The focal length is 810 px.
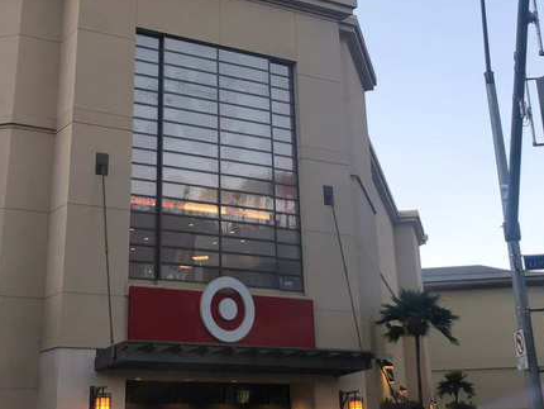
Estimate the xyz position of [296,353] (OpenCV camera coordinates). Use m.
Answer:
(0.71, 4.36, 23.98)

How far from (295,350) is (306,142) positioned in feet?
26.1

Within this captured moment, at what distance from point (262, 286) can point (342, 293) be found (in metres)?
2.97

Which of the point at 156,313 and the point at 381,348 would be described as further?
the point at 381,348

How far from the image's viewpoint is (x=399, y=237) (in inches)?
2177

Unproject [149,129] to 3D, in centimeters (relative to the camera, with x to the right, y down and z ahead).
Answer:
(-394, -241, 2590)

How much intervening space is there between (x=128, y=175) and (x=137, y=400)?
22.5ft

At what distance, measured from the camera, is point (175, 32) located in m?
27.0

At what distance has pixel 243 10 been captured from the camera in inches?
1132

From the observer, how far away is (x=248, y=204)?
26.8 metres

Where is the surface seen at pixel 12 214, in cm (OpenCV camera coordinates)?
(-776, 31, 2387)

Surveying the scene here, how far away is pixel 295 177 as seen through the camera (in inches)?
1107

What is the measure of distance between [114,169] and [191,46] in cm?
567

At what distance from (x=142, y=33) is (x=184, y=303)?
9.19 meters

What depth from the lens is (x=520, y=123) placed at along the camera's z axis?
13.2m

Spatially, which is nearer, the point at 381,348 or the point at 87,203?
the point at 87,203

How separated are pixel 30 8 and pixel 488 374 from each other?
183 ft

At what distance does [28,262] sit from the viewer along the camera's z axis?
23.8 metres

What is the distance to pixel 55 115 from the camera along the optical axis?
25.4m

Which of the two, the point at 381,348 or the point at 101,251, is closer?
the point at 101,251

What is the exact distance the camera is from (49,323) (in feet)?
75.9
